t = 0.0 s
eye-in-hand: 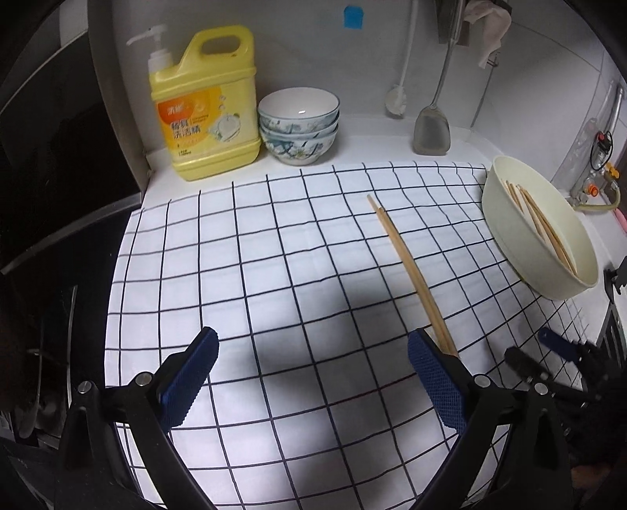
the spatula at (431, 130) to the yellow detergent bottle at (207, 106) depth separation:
12 cm
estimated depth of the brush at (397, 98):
36 cm
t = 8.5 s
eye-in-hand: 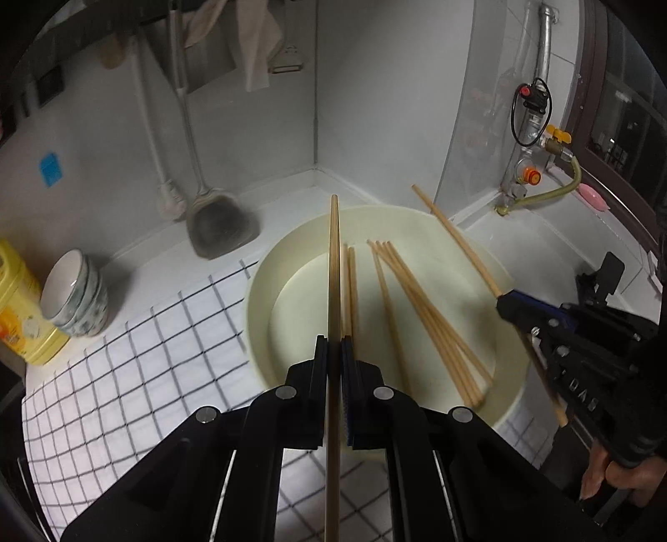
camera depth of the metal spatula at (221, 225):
33 cm
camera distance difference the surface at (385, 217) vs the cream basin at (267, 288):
6 cm
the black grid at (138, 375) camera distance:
23 cm
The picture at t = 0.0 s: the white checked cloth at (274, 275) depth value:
24 cm
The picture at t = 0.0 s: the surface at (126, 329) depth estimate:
18 cm
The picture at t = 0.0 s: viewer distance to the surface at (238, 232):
27 cm
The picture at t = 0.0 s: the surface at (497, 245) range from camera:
29 cm
